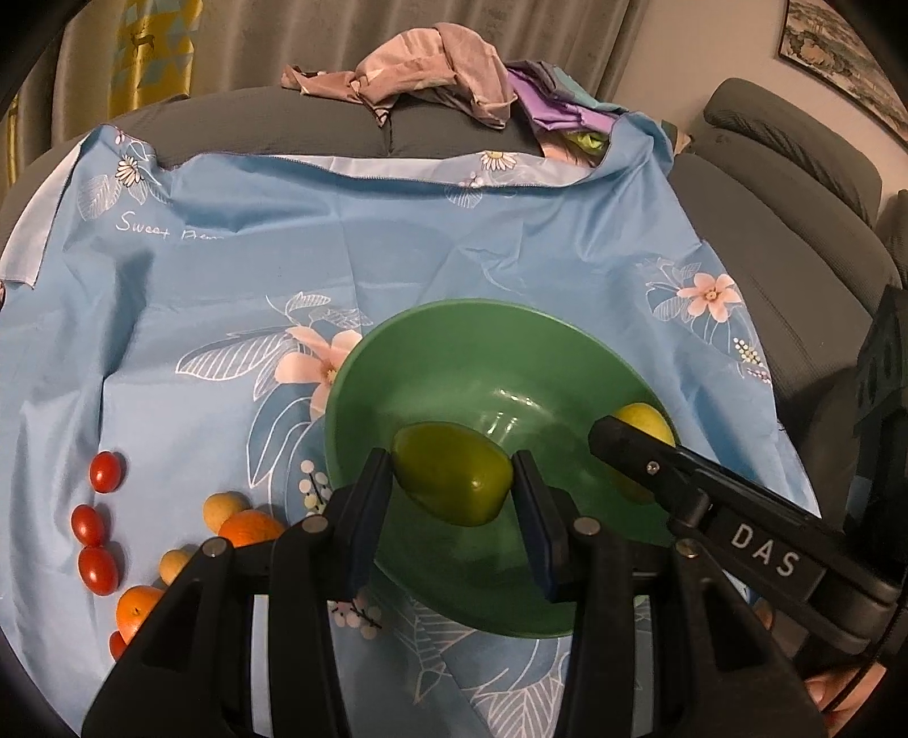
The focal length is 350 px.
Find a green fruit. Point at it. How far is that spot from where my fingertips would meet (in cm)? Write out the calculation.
Where the fingertips would meet: pixel (454, 462), depth ≈ 13.1 cm
Green fruit: pixel (449, 467), depth ≈ 10.9 cm
Forward = object depth - fingertip depth = 10.9 - 13.1 = -2.2 cm
Right of the fingertips ≈ -0.2 cm
Down from the fingertips ≈ -0.4 cm
Total distance = sqrt(forward^2 + right^2 + down^2) = sqrt((-2.2)^2 + (-0.2)^2 + (-0.4)^2) = 2.2 cm
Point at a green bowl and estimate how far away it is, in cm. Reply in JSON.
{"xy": [512, 372], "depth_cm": 24.6}
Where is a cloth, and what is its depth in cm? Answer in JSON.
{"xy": [465, 86], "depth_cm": 39.2}
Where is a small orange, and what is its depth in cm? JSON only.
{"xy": [247, 526], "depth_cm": 13.9}
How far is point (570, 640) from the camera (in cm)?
15.5
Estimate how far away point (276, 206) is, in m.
0.395
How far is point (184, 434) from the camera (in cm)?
18.3
